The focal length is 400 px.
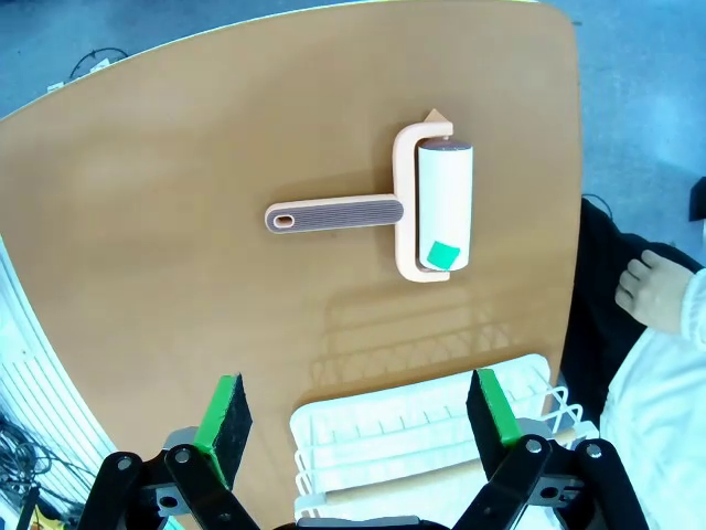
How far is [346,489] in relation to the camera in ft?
1.026

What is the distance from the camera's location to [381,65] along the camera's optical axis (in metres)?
0.292

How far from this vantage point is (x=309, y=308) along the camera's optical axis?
1.236ft

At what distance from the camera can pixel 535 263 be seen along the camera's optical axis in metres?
0.388

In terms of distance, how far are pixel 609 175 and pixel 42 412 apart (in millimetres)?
1660

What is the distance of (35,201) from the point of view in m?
0.292

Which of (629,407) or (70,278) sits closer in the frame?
(70,278)

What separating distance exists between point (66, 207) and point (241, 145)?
0.178 meters

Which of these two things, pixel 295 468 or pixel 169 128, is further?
pixel 295 468

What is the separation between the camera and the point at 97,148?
285 millimetres

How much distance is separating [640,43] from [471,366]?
1.376m

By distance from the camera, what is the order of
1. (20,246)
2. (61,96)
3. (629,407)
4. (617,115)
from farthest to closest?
1. (617,115)
2. (629,407)
3. (20,246)
4. (61,96)

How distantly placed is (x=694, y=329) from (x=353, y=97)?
43.0 cm

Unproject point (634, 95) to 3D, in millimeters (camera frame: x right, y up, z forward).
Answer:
(989, 614, 1057)

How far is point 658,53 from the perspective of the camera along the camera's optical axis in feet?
3.258

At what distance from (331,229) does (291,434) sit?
25.6cm

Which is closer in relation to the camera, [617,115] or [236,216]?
[236,216]

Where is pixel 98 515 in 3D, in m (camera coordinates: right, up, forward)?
(-0.056, -0.054, 0.064)

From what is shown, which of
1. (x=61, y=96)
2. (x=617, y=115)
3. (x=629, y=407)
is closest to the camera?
(x=61, y=96)

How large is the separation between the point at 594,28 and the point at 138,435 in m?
1.538

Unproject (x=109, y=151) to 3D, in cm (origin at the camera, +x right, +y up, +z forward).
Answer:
(-20.8, 10.2, 28.9)

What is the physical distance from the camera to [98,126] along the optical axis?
27.7 centimetres

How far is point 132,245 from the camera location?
32.7cm
